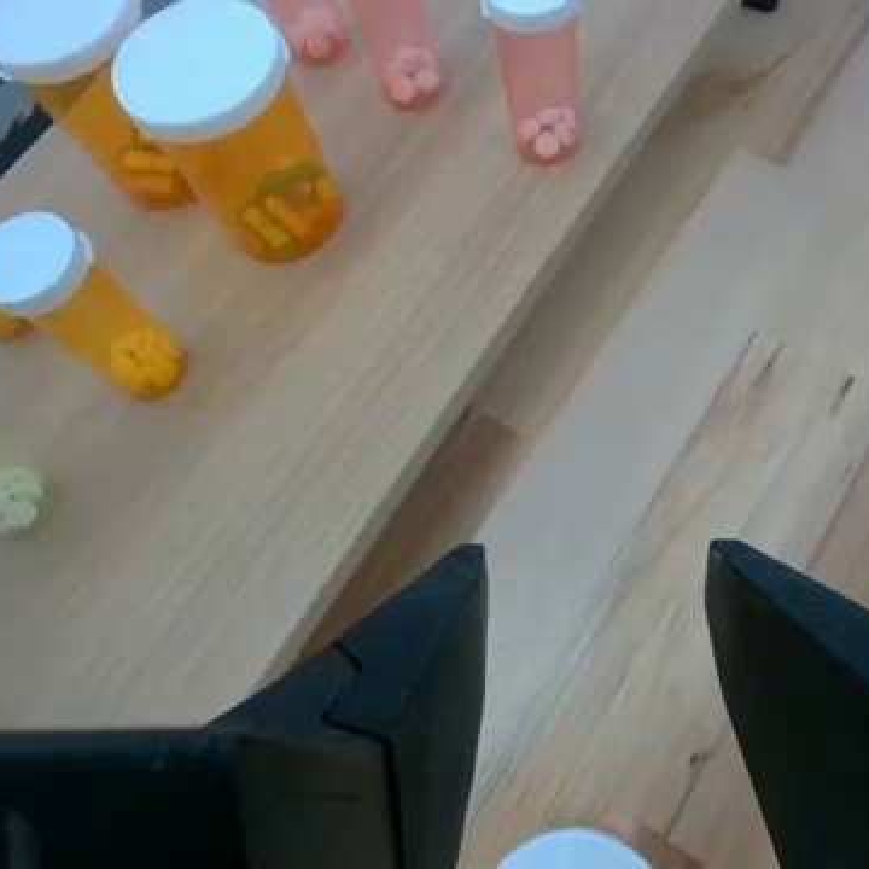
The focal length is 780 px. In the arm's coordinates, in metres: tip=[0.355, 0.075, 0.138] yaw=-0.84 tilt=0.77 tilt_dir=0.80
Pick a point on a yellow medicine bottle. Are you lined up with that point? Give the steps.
Yellow medicine bottle: pixel (203, 88)
Where the gripper would land, going straight down: (591, 697)
Gap right in the image ≈ -0.095 m
Gap up in the image ≈ 0.139 m
Image right, in the arm's axes = (cos(yaw), sin(yaw)) = (cos(-0.84), sin(-0.84)) = (0.667, -0.745)
Image up, in the arm's axes = (-sin(yaw), cos(yaw)) = (0.745, 0.667)
Move = gap right × image right + gap up × image up = -0.095 × (0.667, -0.745) + 0.139 × (0.745, 0.667) = (0.040, 0.163) m
Goal = tip + move = (0.355, 0.075) + (0.040, 0.163) = (0.395, 0.238) m
Length of the move = √(0.040² + 0.163²) = 0.168 m
Lined up (within 0.02 m)? 0.168 ≥ 0.02, so no
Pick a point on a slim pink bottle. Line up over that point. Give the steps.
Slim pink bottle: pixel (551, 71)
Where the gripper would land, going straight down: (591, 697)
Gap right in the image ≈ -0.006 m
Gap up in the image ≈ 0.168 m
Image right, in the arm's axes = (cos(yaw), sin(yaw)) = (cos(-0.84), sin(-0.84)) = (0.667, -0.745)
Image up, in the arm's axes = (-sin(yaw), cos(yaw)) = (0.745, 0.667)
Move = gap right × image right + gap up × image up = -0.006 × (0.667, -0.745) + 0.168 × (0.745, 0.667) = (0.121, 0.117) m
Goal = tip + move = (0.355, 0.075) + (0.121, 0.117) = (0.476, 0.192) m
Length of the move = √(0.121² + 0.117²) = 0.168 m
Lined up before moving (within 0.02 m)? 0.168 ≥ 0.02, so no
